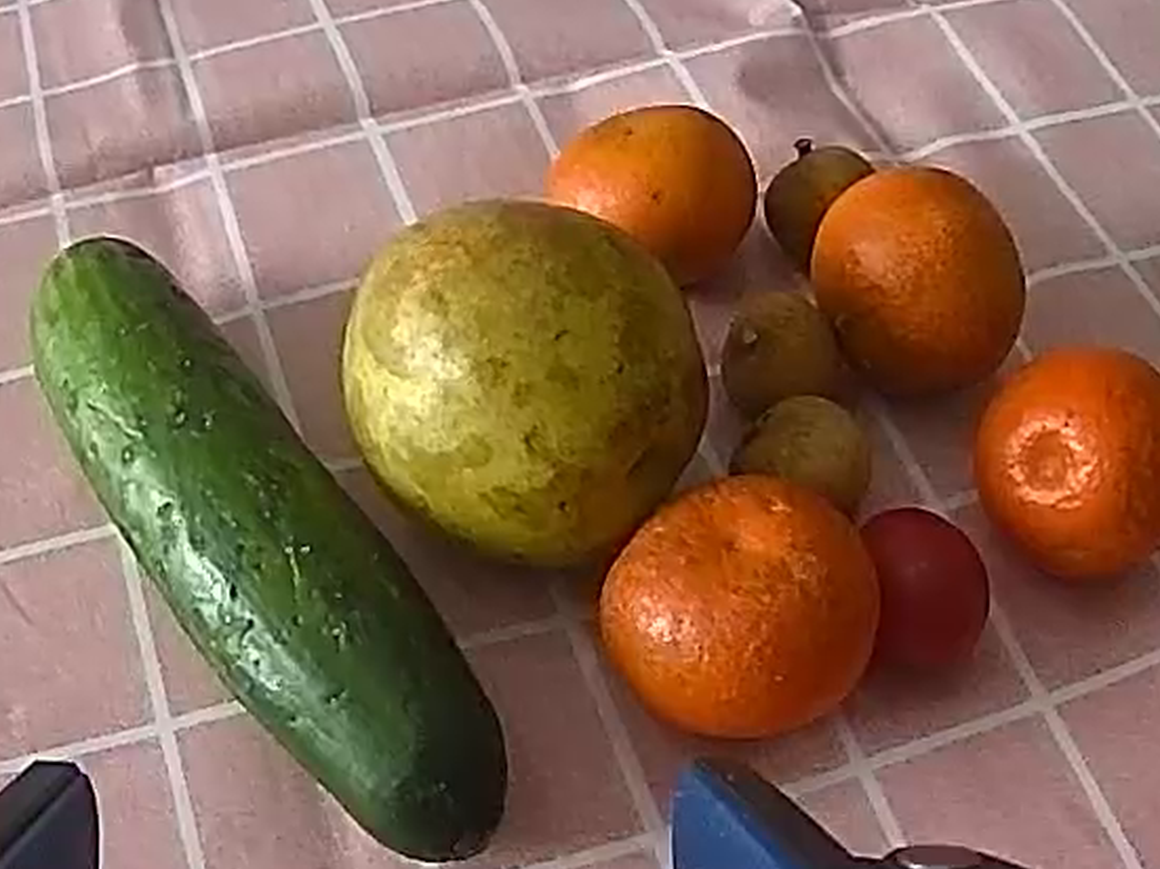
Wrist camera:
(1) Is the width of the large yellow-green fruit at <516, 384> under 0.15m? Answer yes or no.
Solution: Yes
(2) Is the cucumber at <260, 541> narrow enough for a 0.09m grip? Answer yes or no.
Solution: Yes
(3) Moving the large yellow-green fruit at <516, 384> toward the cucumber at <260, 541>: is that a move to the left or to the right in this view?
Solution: Left
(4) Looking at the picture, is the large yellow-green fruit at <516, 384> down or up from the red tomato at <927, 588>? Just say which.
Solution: Up
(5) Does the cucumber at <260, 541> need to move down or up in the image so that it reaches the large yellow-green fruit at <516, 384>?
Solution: Up
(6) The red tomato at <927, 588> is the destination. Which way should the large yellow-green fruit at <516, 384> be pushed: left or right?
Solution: Right
